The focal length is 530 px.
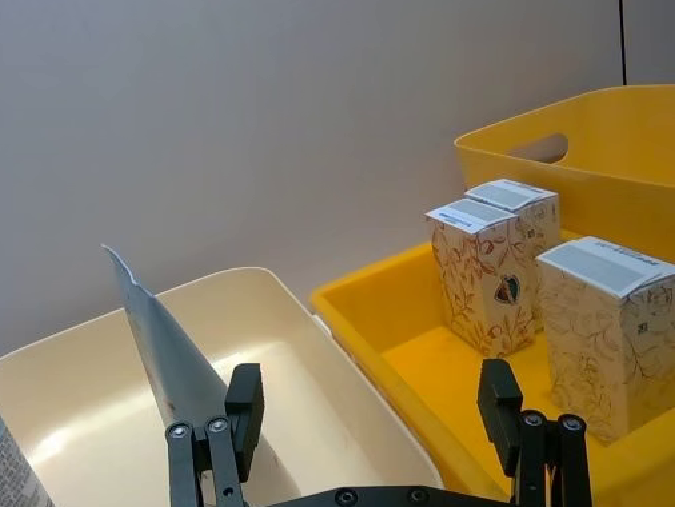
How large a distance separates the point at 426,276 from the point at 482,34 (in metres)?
0.25

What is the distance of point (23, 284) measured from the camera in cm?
42.3

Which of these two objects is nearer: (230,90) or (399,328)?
(399,328)

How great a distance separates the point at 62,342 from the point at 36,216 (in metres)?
0.10

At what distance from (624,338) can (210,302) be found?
337mm

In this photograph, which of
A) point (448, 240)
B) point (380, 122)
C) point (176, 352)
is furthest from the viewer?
point (380, 122)

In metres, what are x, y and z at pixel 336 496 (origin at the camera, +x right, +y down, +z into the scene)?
(0.000, 0.057, 0.120)

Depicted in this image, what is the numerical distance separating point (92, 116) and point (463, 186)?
1.119 ft

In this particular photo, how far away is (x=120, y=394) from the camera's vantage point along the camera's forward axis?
1.473 ft

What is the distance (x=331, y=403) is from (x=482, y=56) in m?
0.36

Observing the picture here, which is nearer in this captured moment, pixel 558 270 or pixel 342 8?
pixel 558 270

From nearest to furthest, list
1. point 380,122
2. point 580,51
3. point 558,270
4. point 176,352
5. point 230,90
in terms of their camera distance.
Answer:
point 176,352, point 558,270, point 230,90, point 380,122, point 580,51

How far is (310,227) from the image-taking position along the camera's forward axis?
49.1cm

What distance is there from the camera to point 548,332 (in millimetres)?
285

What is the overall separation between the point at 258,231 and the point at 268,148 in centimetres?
7.3

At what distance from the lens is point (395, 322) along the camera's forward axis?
15.93 inches

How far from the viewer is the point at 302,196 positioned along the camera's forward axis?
1.578 feet

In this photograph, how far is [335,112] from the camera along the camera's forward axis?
1.546 ft

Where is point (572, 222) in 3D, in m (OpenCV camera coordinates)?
(0.160, -0.021, 0.352)

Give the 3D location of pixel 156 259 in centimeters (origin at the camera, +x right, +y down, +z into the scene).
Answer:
(-15.4, 0.6, 45.2)

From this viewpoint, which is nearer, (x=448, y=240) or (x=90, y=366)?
(x=448, y=240)

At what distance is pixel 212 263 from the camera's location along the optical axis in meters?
0.47

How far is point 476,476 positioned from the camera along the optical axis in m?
0.19
